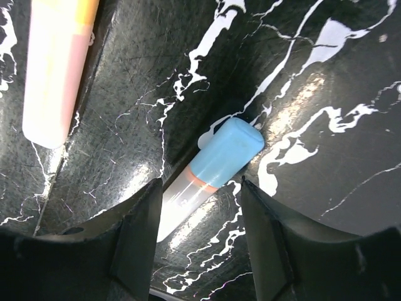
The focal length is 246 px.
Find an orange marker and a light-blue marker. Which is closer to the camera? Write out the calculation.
Orange marker: at (53, 69), depth ~ 11.1 cm
Light-blue marker: at (216, 166), depth ~ 13.5 cm
Depths: 11.1 < 13.5
Answer: orange marker
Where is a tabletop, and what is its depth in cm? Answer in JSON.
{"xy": [326, 188], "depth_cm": 15.9}
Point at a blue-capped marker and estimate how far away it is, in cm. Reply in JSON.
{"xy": [227, 152], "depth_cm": 12.9}
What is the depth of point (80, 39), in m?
0.10
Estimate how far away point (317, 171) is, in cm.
15.2
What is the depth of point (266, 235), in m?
0.09
